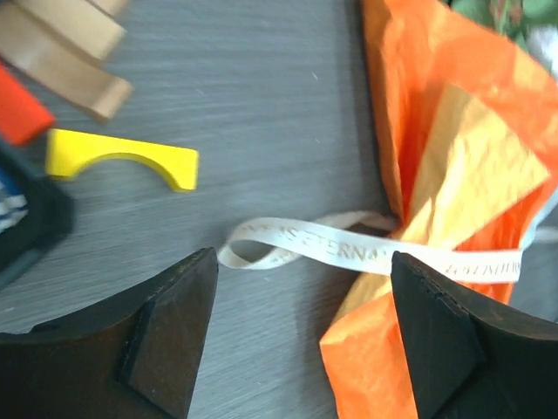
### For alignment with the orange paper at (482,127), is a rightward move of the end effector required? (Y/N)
Y

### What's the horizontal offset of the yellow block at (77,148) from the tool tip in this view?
Roughly 121 mm left.

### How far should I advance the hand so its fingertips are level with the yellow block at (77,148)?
I'd say 72 mm.

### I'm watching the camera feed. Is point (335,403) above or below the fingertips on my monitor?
In the image, point (335,403) is below the fingertips.

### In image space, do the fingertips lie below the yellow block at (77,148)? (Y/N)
Y.

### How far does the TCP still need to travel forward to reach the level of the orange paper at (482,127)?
Looks like 126 mm.

